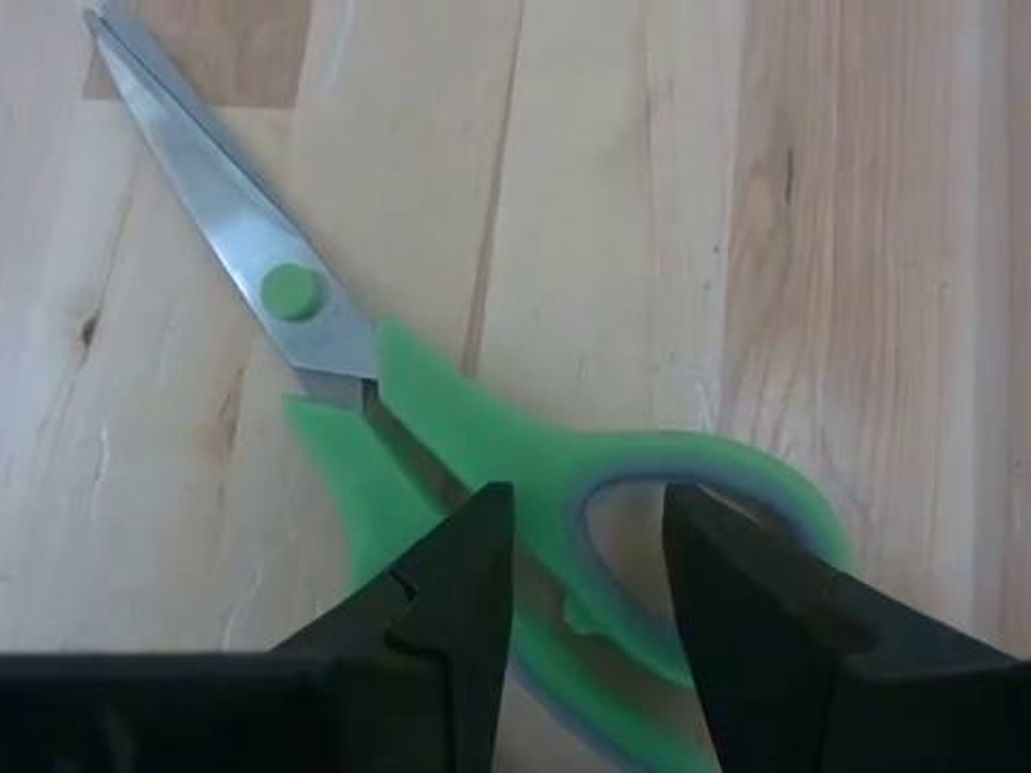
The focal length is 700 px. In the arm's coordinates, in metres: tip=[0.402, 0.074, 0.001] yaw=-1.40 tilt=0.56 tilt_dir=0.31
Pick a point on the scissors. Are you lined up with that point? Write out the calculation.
Scissors: pixel (477, 464)
Where the gripper would land: (589, 510)
Gap right in the image ≈ -0.019 m
Gap up in the image ≈ 0.008 m
Image right, in the arm's axes = (cos(yaw), sin(yaw)) = (cos(-1.40), sin(-1.40)) = (0.170, -0.985)
Image up, in the arm's axes = (-sin(yaw), cos(yaw)) = (0.985, 0.170)
Move = gap right × image right + gap up × image up = -0.019 × (0.170, -0.985) + 0.008 × (0.985, 0.170) = (0.005, 0.020) m
Goal = tip + move = (0.402, 0.074) + (0.005, 0.020) = (0.407, 0.094) m
Distance to move = √(0.005² + 0.020²) = 0.021 m
Lined up (within 0.02 m)? 0.021 ≥ 0.02, so no
